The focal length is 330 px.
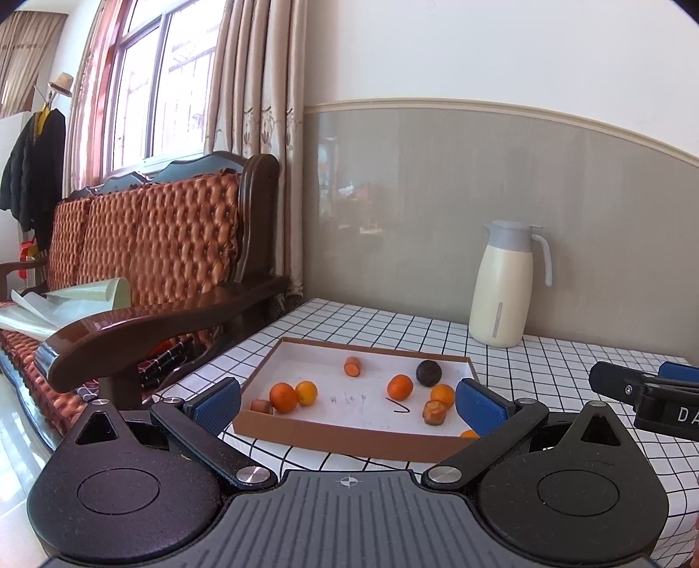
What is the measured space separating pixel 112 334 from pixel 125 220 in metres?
0.810

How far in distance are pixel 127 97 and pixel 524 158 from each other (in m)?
2.108

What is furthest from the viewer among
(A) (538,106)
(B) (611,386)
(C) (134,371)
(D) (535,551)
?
(A) (538,106)

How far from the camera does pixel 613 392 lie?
0.445ft

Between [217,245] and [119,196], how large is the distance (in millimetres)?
633

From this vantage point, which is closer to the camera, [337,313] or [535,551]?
[535,551]

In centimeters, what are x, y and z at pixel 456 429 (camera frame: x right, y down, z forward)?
(15.1, 17.9, 41.7)

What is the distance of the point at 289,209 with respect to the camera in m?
0.870

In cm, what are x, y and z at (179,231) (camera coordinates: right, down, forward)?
(-49.0, -20.4, 84.1)

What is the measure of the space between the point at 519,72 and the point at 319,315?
826 millimetres

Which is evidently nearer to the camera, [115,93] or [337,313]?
[337,313]

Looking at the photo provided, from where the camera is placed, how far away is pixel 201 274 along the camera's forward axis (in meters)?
0.804

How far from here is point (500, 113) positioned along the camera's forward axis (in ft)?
2.112

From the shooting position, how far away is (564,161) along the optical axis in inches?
24.21

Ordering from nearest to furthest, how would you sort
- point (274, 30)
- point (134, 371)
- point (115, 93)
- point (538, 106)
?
1. point (134, 371)
2. point (538, 106)
3. point (274, 30)
4. point (115, 93)

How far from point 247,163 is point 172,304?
415mm

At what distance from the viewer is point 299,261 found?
923mm

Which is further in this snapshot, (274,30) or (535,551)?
(274,30)

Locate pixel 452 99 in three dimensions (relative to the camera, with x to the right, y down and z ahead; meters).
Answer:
(0.260, -0.509, 0.678)

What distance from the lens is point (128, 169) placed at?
1.340 metres

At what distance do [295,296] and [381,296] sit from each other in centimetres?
25.4

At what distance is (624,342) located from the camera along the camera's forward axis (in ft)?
2.122

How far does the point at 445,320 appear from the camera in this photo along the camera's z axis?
80.6cm
